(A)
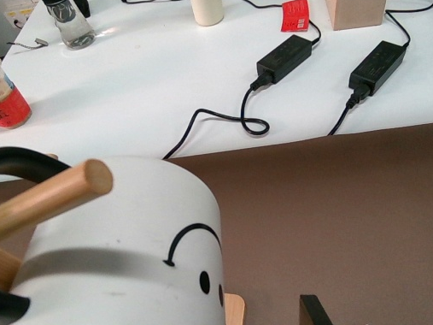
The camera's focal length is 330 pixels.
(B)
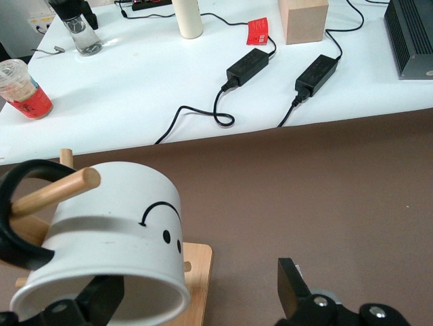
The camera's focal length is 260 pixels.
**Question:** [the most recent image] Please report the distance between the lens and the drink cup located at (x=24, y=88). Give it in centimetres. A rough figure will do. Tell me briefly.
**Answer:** Its depth is about 61 centimeters.

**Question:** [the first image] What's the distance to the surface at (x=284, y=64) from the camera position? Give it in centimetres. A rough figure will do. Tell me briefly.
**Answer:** It's about 60 centimeters away.

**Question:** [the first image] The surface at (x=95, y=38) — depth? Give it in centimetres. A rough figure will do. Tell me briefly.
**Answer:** I'd estimate 83 centimeters.

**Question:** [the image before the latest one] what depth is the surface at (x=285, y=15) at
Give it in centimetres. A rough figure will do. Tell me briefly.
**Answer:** Depth: 73 centimeters.

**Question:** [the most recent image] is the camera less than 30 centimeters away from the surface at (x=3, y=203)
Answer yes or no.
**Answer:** Yes

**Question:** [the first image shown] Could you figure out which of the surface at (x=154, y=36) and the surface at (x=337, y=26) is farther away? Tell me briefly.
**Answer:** The surface at (x=154, y=36), by depth.

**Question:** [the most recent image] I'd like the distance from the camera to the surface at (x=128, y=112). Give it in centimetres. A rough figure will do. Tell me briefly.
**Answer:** Its depth is about 63 centimeters.

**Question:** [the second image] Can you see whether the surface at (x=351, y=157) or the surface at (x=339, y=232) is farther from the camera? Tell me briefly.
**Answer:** The farther one is the surface at (x=351, y=157).

